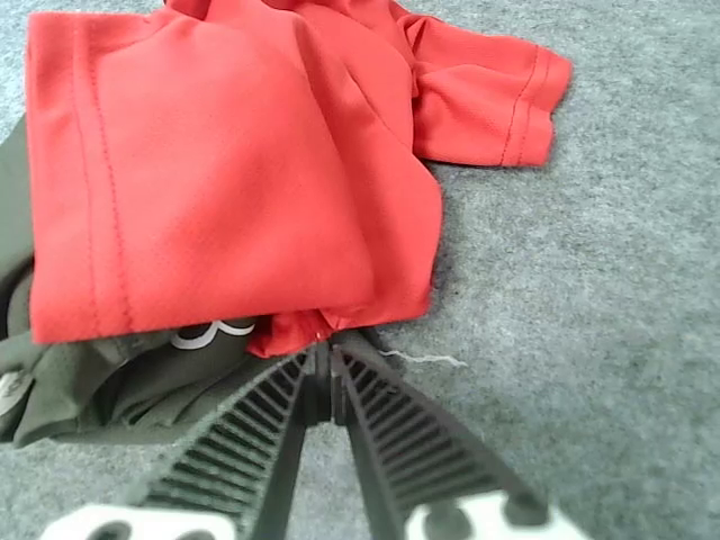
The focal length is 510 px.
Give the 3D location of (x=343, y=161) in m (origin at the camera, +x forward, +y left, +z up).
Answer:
(0.182, 0.005, 0.040)

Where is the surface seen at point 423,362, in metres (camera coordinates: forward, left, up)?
(0.192, -0.025, -0.034)

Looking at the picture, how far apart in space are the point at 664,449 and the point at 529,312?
0.063m

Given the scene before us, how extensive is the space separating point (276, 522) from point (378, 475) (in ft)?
0.062

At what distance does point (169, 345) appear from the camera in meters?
0.161

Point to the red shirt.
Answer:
[225, 169]

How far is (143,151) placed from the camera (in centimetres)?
12.7

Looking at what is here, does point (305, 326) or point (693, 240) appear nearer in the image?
point (305, 326)

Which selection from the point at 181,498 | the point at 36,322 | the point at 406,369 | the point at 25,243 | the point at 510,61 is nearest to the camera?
the point at 181,498

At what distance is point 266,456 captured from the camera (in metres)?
0.090

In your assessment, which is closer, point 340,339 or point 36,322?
point 36,322

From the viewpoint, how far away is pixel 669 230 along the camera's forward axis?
0.209 metres

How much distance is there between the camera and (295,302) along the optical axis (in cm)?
13.1

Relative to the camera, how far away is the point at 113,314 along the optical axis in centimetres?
10.7

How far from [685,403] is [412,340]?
97 millimetres

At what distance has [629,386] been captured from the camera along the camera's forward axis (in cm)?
18.2

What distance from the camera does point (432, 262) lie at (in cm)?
17.8
